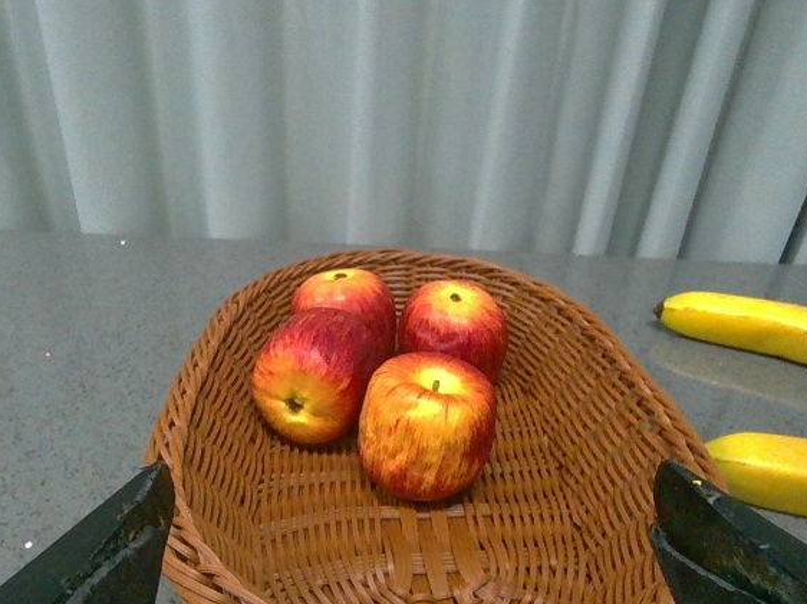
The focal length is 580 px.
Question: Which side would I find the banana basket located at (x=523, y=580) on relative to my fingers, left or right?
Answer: right

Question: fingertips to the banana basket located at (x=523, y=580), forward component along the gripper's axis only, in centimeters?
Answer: 8.6 cm

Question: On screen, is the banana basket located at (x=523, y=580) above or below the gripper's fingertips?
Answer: below

